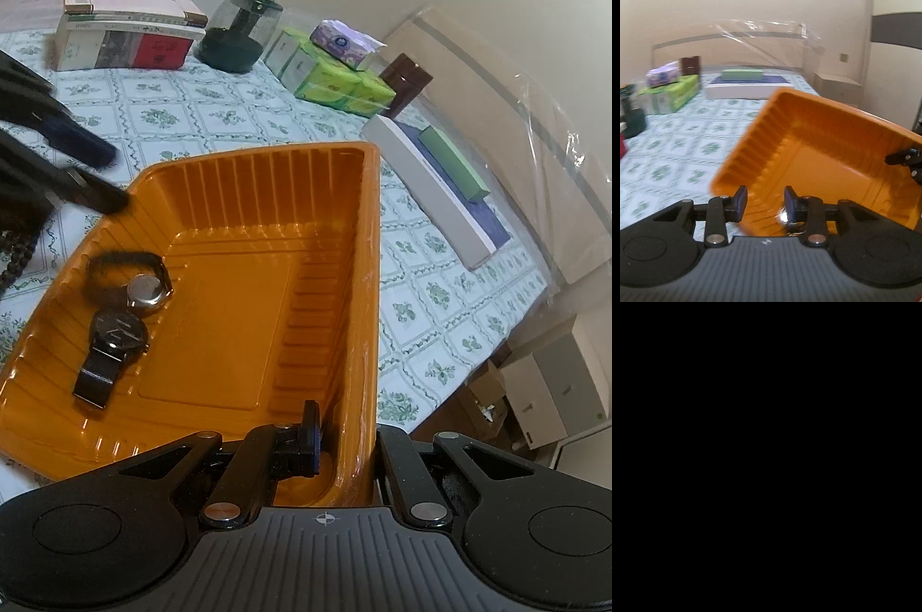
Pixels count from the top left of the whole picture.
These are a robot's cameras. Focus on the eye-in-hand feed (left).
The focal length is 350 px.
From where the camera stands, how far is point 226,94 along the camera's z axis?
0.47m

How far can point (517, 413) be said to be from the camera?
1.21 metres

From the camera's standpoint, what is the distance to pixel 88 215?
0.846 ft

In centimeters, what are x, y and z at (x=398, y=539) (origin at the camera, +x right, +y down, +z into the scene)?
(1.5, 3.7, 4.6)

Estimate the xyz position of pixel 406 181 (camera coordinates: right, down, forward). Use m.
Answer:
(0.183, -0.232, 0.609)

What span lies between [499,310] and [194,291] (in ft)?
1.73

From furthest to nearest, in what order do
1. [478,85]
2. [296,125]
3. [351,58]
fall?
1. [478,85]
2. [351,58]
3. [296,125]

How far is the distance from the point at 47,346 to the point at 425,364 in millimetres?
369

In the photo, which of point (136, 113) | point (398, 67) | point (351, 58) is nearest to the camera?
point (136, 113)

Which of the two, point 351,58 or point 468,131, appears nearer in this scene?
point 351,58

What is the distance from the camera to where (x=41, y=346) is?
0.547 feet

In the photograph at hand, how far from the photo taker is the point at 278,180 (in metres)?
0.27

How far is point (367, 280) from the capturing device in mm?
150

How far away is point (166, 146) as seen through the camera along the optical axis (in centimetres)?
35.0

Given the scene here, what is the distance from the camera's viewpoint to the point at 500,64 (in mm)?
1142

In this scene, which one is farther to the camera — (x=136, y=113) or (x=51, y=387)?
(x=136, y=113)

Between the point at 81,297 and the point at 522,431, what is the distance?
5.056 feet

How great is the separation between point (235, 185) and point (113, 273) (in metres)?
0.12

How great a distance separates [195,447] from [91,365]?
152mm

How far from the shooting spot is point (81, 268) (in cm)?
20.5

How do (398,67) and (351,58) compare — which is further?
(398,67)

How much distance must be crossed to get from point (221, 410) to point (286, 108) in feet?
1.74

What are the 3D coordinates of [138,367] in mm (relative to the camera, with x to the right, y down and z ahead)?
(-110, 39, 210)
